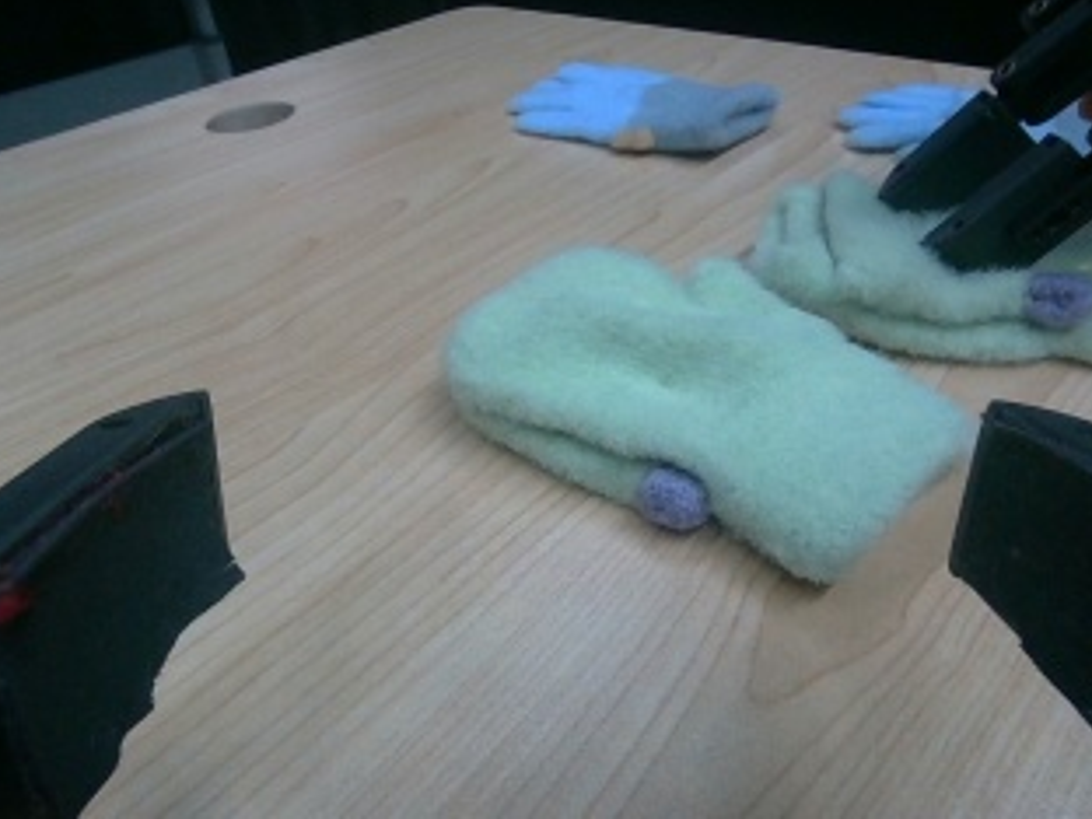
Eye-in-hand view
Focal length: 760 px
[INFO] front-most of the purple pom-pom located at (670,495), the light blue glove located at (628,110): the purple pom-pom
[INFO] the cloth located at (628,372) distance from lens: 18.0 centimetres
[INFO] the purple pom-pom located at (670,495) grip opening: 1.4 centimetres
